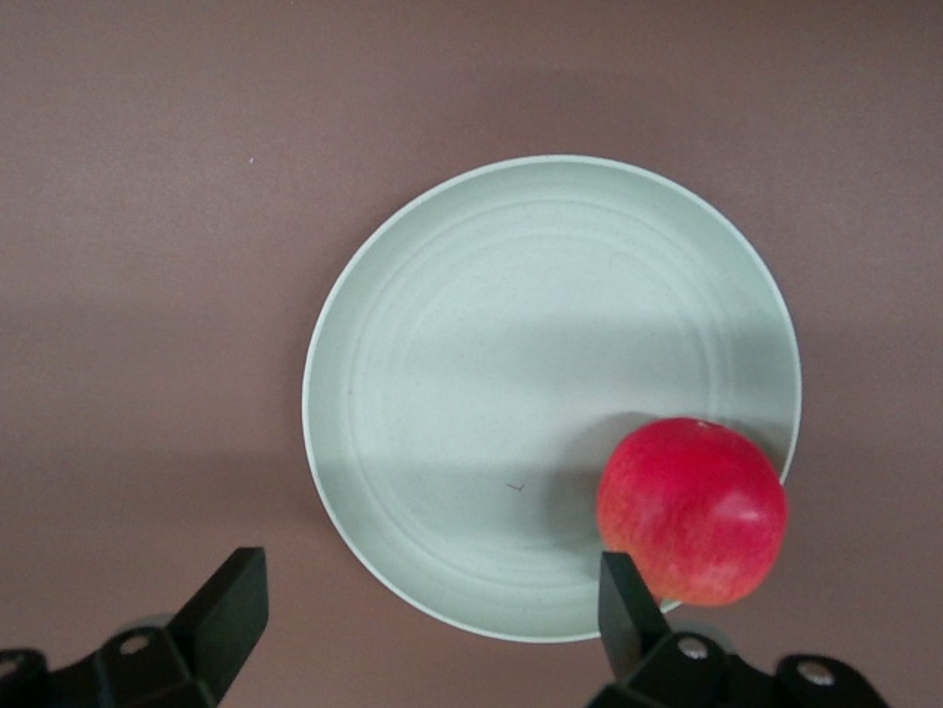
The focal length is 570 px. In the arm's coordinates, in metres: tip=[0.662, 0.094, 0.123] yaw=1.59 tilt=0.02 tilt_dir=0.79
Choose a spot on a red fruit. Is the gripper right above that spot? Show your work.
Red fruit: at (693, 509)
Spot straight below the gripper: (447, 447)
Error right in the image: about 0.097 m
Error up in the image: about -0.008 m
Image right, in the arm's axes = (cos(yaw), sin(yaw)) = (cos(1.59), sin(1.59)) = (-0.019, 1.000)
Image up, in the arm's axes = (-sin(yaw), cos(yaw)) = (-1.000, -0.019)
Move = error right * image right + error up * image up = 0.097 * (-0.019, 1.000) + (-0.008) * (-1.000, -0.019) = (0.006, 0.097) m
Goal = tip + move = (0.662, 0.094) + (0.006, 0.097) = (0.668, 0.191) m
Distance to move = sqrt(0.006^2 + 0.097^2) = 0.097 m
Lined up (within 0.02 m)? 0.097 >= 0.02, so no
